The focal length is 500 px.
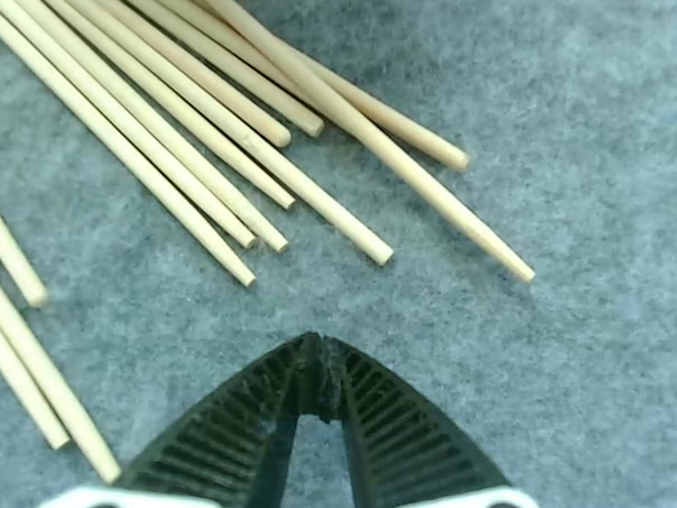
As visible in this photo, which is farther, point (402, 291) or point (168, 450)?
point (402, 291)

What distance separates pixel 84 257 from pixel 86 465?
5.8 cm

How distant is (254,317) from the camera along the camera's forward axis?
143 millimetres

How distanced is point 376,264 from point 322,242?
0.017 metres

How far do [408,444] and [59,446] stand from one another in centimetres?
10.2

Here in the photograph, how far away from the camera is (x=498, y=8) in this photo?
150 mm

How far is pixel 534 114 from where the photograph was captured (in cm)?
14.4

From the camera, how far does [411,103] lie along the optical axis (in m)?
0.148

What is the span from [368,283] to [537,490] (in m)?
0.069

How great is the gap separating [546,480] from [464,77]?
11.3 centimetres

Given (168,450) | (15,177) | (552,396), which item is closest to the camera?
(168,450)

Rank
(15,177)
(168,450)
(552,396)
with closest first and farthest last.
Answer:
(168,450) → (552,396) → (15,177)

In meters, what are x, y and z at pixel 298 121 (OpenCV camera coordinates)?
(-0.012, -0.038, 0.147)

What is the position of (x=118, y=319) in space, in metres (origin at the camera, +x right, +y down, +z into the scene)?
(-0.063, 0.019, 0.147)

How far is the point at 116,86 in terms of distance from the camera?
0.156 meters

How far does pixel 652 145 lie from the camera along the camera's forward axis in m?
0.140

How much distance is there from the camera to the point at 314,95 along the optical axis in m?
0.145

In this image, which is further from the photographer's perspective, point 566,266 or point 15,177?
point 15,177

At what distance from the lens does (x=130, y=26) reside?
0.158m

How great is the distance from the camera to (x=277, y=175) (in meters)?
0.146

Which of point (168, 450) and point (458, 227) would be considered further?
point (458, 227)

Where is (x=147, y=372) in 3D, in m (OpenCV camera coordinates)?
(-0.053, 0.033, 0.144)

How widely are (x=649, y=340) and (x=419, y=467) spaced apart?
83 millimetres
